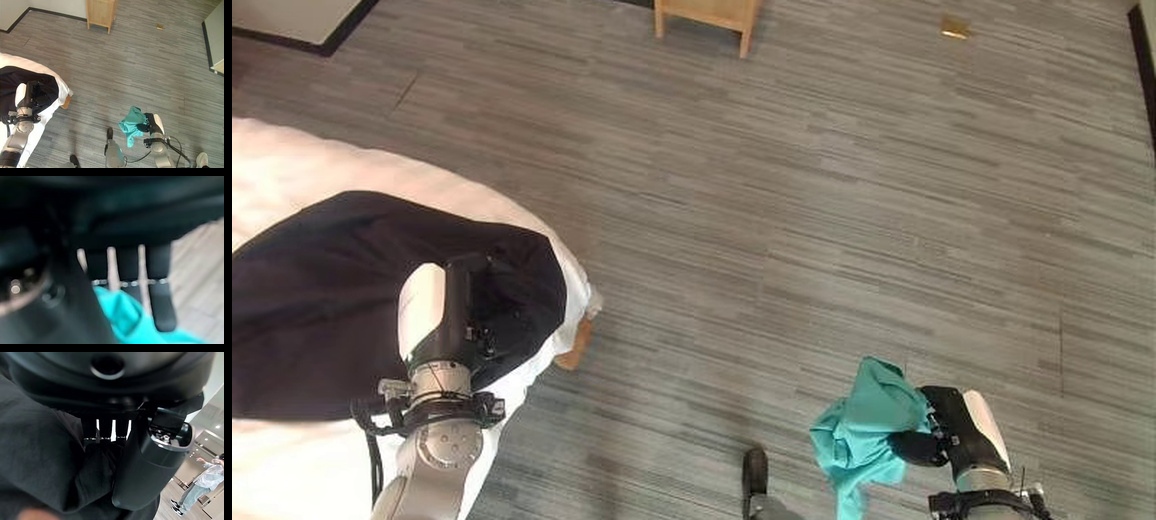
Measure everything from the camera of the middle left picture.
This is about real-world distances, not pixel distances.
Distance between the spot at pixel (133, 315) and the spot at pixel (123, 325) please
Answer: 0.9 cm.
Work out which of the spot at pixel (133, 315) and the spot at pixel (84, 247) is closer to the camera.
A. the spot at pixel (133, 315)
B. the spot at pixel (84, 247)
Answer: B. the spot at pixel (84, 247)
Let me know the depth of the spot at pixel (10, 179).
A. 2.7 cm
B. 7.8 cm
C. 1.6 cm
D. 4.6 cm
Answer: D. 4.6 cm
